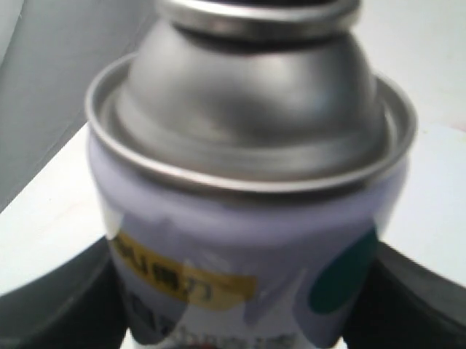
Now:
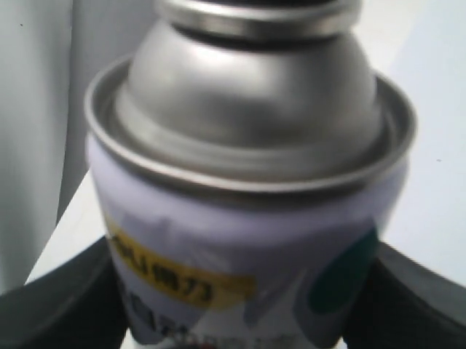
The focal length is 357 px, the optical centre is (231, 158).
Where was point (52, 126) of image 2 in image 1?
out of view
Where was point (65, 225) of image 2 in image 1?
out of view
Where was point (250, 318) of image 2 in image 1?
moved
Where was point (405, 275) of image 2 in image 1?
on the gripper
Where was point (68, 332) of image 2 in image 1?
on the gripper
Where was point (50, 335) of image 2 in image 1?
on the gripper
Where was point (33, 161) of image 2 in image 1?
out of view
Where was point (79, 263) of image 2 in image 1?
on the gripper
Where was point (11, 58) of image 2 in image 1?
out of view
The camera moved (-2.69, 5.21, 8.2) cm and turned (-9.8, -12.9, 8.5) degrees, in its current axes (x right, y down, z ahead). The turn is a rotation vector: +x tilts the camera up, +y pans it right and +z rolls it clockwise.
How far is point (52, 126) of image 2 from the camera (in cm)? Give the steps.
In image 1: out of view, so can't triangulate
Depth ≈ 64.0 cm
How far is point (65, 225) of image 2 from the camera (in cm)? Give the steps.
In image 1: out of view, so can't triangulate
Depth ≈ 42.0 cm
